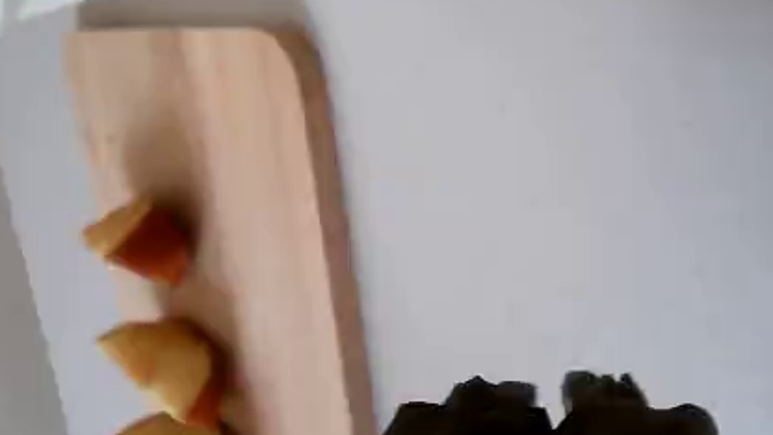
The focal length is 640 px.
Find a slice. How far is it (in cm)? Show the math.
Position in the image: (170, 359)
Edge pixels: (136, 324), (218, 413)
Apparent size = √((218 - 136)² + (413 - 324)²) = 121 px
Real size ≈ 4.3 cm
Depth = focal length · real size / apparent size = 640 · 4.3 / 121 = 22.7 cm
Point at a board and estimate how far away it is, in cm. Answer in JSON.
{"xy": [207, 119], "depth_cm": 18.6}
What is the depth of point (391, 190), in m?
0.152
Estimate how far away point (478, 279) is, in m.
0.141
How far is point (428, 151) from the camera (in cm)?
14.1
